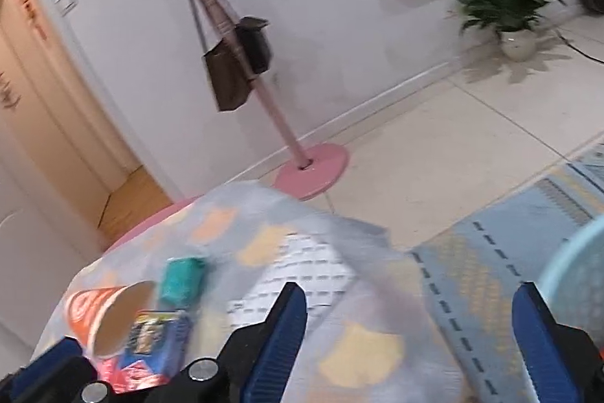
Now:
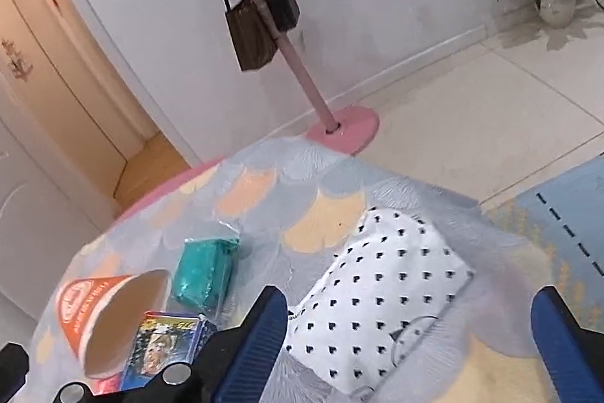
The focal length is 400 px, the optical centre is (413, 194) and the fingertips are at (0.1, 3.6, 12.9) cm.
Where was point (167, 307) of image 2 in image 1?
[155, 306]
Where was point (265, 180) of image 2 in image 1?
[228, 215]
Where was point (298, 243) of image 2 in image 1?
[248, 260]
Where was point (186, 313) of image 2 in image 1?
[169, 309]
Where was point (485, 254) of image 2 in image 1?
[370, 264]
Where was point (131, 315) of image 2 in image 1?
[128, 314]
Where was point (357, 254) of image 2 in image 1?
[280, 264]
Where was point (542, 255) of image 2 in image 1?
[417, 267]
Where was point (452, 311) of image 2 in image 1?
[341, 302]
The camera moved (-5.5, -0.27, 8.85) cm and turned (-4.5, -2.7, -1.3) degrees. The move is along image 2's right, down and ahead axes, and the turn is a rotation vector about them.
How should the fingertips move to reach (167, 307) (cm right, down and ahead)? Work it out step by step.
Match in image 1: (155, 306)
Lens distortion: too large to triangulate
Estimated depth ≈ 22.6 cm
Right of the camera ≈ -16.7 cm
Down from the camera ≈ 7.7 cm
Offset = (right, down, depth) − fingertips = (-16.7, 7.7, 22.6) − (0.1, 3.6, 12.9) = (-16.8, 4.1, 9.7) cm
Is that point where the fingertips would close? no
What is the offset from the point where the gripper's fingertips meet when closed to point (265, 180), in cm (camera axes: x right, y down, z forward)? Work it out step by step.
Match in image 1: (228, 215)
Lens distortion: too large to triangulate
Estimated depth ≈ 29.5 cm
Right of the camera ≈ -11.5 cm
Down from the camera ≈ -1.1 cm
Offset = (right, down, depth) − fingertips = (-11.5, -1.1, 29.5) − (0.1, 3.6, 12.9) = (-11.6, -4.7, 16.6) cm
Is that point where the fingertips would close? no
